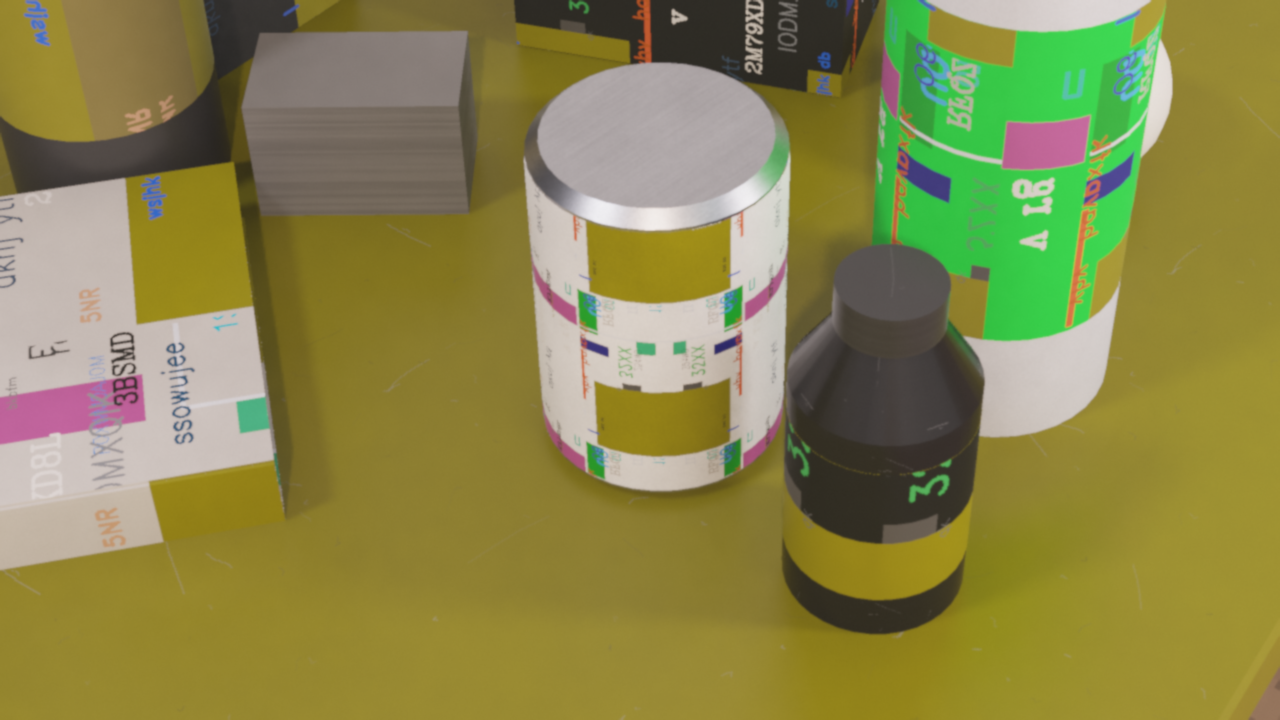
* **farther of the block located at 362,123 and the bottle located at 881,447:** the block
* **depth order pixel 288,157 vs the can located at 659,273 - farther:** pixel 288,157
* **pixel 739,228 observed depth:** 60.5 cm
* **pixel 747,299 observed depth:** 62.5 cm
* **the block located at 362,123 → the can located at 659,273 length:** 17.7 cm
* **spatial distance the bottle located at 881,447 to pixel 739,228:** 7.3 cm
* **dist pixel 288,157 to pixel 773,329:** 19.9 cm
